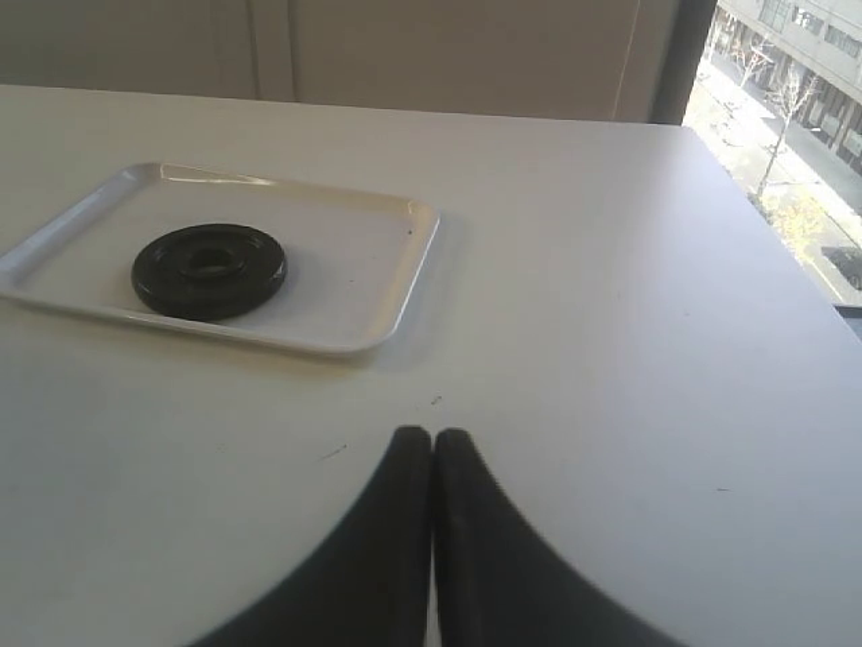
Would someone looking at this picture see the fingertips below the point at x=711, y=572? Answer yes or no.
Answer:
No.
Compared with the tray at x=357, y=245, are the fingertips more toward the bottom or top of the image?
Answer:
Bottom.
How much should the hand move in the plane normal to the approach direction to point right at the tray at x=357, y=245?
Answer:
Left by 46 millimetres, down by 57 millimetres.
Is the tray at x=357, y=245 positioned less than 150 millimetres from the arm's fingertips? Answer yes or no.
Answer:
No.
